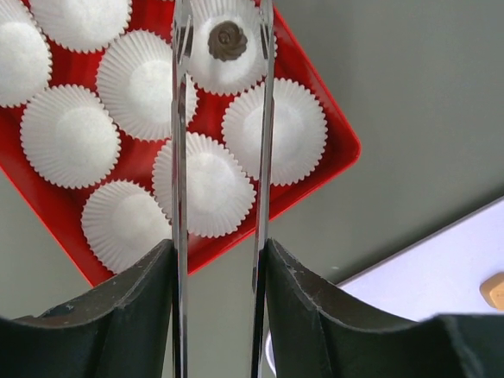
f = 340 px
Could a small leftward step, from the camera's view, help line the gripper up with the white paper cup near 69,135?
yes
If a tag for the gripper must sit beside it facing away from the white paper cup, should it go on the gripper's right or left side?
right
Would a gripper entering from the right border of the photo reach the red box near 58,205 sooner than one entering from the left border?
no
